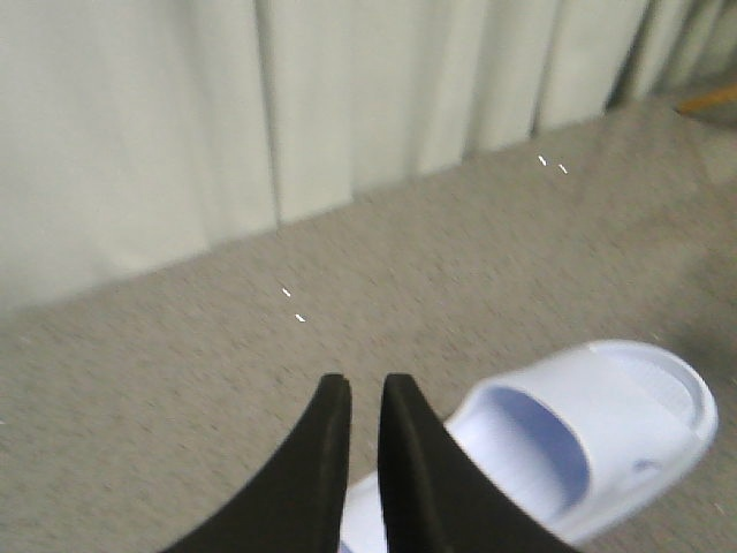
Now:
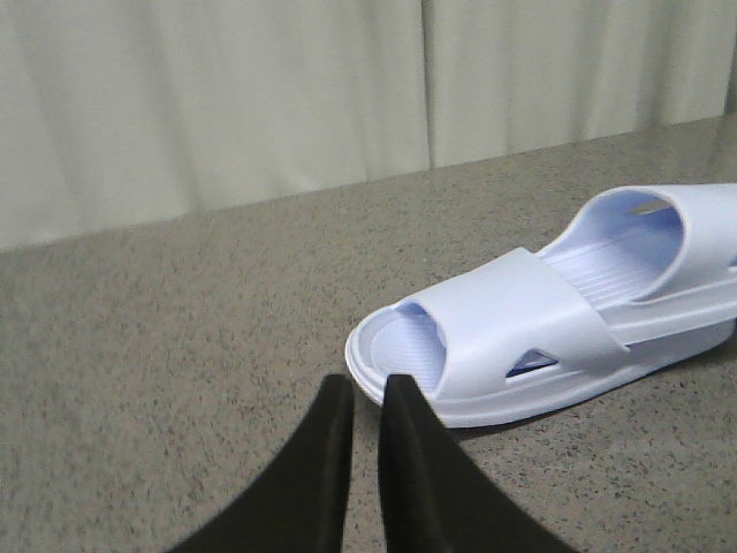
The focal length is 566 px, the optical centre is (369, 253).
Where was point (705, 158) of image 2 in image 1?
[528, 210]
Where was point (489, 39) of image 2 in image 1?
[344, 97]
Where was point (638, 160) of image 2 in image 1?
[475, 213]
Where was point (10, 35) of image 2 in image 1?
out of view
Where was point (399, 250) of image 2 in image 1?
[273, 377]
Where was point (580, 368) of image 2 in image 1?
out of view
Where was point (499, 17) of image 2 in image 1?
[354, 75]
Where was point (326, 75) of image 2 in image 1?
[158, 149]
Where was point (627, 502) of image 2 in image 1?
out of view
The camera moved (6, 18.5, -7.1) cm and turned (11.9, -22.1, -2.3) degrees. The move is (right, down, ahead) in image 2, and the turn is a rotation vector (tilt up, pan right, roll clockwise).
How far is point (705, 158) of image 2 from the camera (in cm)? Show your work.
In image 1: (528, 210)
Lens distortion: small
Without the rotation = (528, 210) rotated by (-11.9, 22.1, 2.3) degrees = (811, 346)
Shift in y = 346 − 158 = 188 px
Pixels from centre = 346 − 253 = 93 px
Depth = (focal length × move down − pixels from centre × move ahead) / shift = (566 × 18.5 − 93 × (-7.1)) / 188 = (10471 − (-660.3)) / 188 = 11131.3 / 188 = 59.2 cm
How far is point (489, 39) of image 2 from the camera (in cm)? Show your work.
In image 1: (344, 97)
Lens distortion: small
Without the rotation = (344, 97) rotated by (-11.9, 22.1, 2.3) degrees = (572, 218)
Shift in y = 218 − 39 = 179 px
Pixels from centre = 218 − 253 = -35 px
Depth = (focal length × move down − pixels from centre × move ahead) / shift = (566 × 18.5 − (-35) × (-7.1)) / 179 = (10471 − 248.5) / 179 = 10222.5 / 179 = 57.1 cm
